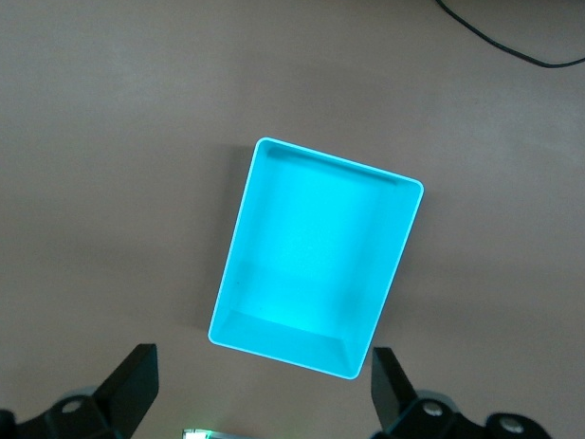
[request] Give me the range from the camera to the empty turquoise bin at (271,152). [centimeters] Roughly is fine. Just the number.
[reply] 59
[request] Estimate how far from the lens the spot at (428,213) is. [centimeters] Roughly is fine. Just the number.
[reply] 61
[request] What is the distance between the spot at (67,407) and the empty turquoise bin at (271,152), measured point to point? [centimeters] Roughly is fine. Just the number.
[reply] 52
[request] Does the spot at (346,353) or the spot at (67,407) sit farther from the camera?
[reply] spot at (346,353)
